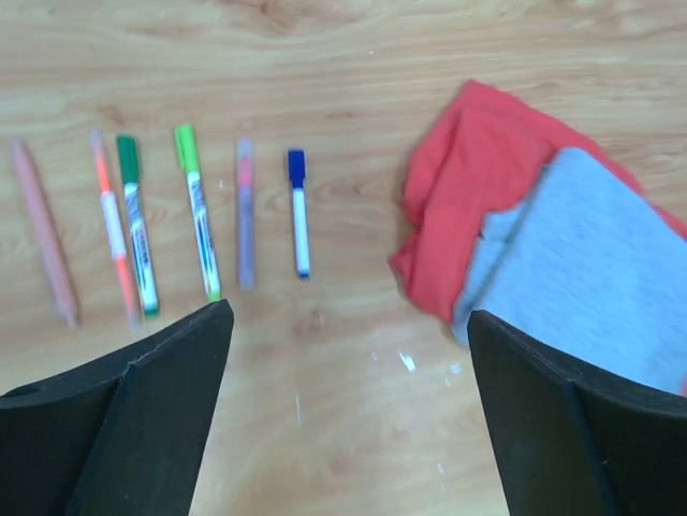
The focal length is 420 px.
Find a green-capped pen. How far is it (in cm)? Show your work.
Location: (127, 145)
Endpoints: (125, 135), (150, 315)
Size in the image = √((150 - 125)² + (315 - 135)²) = 182 px
Physical size ≈ 13.7 cm
Distance = focal length × physical size / size in the image = 420 × 13.7 / 182 = 31.6 cm
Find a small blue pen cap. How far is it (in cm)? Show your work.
Location: (296, 155)
Endpoints: (296, 148), (296, 187)
Size in the image = 187 - 148 = 39 px
Physical size ≈ 3.1 cm
Distance = focal length × physical size / size in the image = 420 × 3.1 / 39 = 33.4 cm
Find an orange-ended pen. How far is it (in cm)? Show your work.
Location: (108, 199)
Endpoints: (94, 130), (134, 325)
Size in the image = √((134 - 94)² + (325 - 130)²) = 199 px
Physical size ≈ 15.3 cm
Distance = focal length × physical size / size in the image = 420 × 15.3 / 199 = 32.3 cm
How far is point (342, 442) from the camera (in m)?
0.320
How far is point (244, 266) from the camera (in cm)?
31.9
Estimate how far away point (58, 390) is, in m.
0.074
